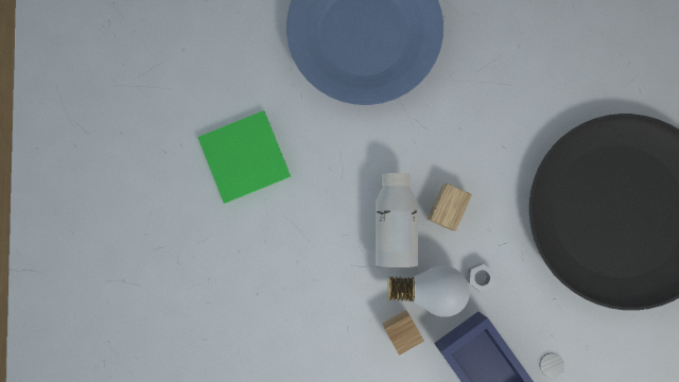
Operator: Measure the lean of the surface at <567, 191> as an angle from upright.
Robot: 90 degrees
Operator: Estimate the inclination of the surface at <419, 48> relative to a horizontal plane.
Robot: 27 degrees
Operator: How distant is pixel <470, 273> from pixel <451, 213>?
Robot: 6.7 cm
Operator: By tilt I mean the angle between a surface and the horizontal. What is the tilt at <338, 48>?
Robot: 0 degrees
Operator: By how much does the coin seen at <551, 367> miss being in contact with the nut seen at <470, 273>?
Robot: 9.5 cm
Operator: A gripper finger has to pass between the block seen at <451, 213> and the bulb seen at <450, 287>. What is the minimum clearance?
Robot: 3.7 cm
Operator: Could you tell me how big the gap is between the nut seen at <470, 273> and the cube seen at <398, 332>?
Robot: 7.2 cm
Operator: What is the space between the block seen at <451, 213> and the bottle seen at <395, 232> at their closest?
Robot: 1.4 cm
